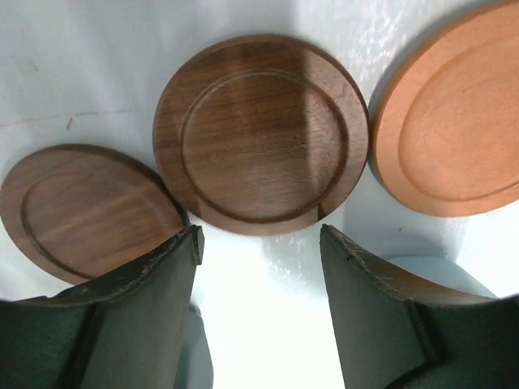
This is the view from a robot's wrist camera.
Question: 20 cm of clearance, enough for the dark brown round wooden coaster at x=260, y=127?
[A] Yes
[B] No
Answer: [A] Yes

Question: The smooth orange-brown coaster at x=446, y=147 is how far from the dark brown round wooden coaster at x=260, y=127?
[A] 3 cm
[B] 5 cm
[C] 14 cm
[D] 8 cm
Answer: [D] 8 cm

